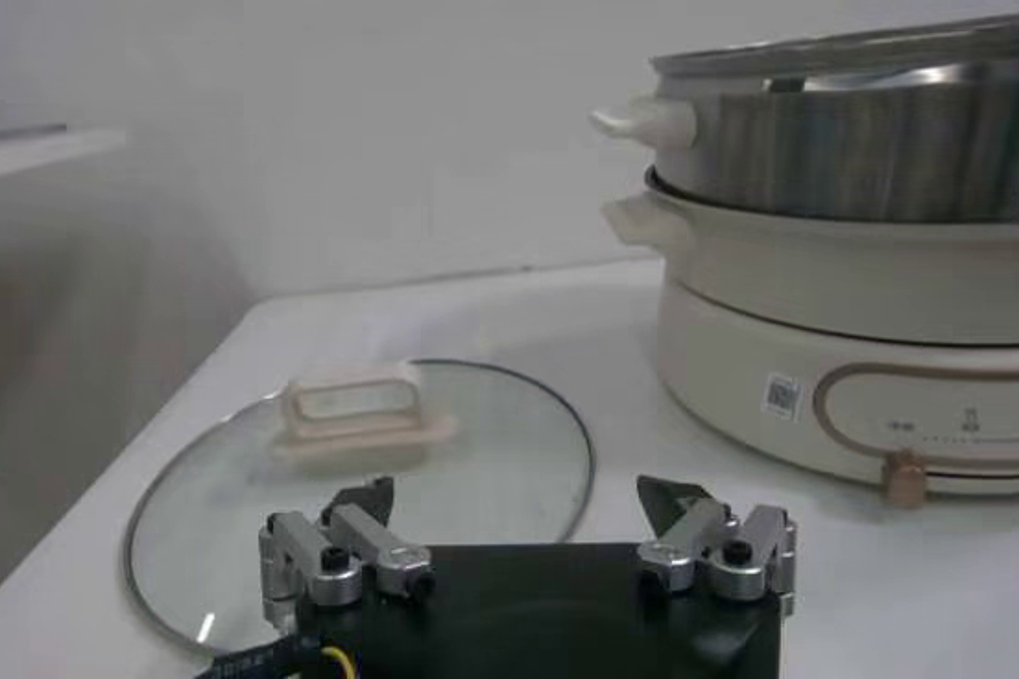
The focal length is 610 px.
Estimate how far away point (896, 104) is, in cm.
23.7
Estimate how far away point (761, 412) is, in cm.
33.3
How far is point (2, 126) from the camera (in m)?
0.65
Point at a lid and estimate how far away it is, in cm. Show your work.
Pixel: (493, 469)
Opposite edges: (126, 566), (574, 412)
Span in the image = sqrt((574 - 126)^2 + (566 - 412)^2) = 474 px
Actual span: about 28.3 cm
Distance = focal length * actual span / span in the image = 610 * 28.3 / 474 = 36.4 cm
